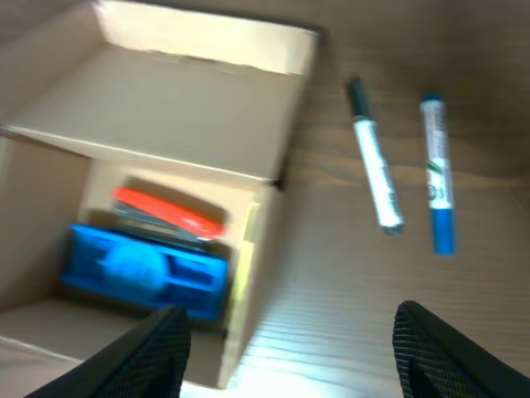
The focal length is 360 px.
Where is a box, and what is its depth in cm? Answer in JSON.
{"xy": [140, 94], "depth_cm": 27.9}
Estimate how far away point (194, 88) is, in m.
0.289
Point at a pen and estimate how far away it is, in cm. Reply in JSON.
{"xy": [391, 220], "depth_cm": 30.3}
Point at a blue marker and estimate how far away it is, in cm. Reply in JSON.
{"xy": [432, 105], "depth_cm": 30.9}
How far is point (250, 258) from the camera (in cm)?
22.2
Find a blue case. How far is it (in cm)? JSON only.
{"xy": [150, 274], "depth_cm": 30.2}
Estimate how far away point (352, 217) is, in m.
0.321
